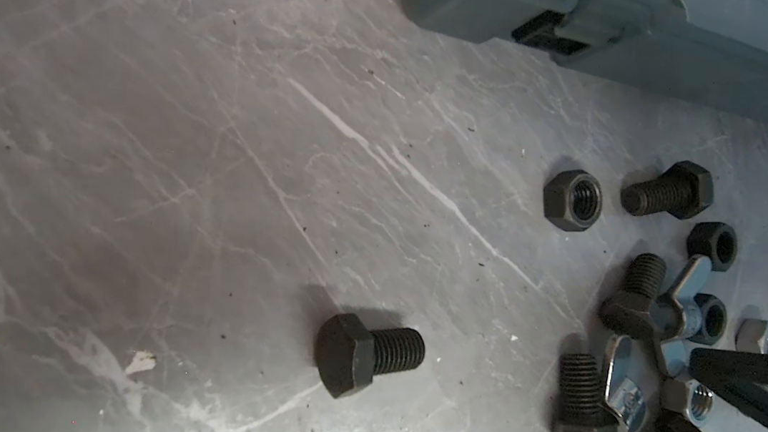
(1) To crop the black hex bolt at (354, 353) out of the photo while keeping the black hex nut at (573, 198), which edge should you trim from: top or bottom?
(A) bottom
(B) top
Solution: A
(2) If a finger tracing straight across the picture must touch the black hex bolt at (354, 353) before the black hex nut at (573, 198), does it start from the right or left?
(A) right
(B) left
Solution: B
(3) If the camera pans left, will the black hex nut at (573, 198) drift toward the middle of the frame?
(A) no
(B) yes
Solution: A
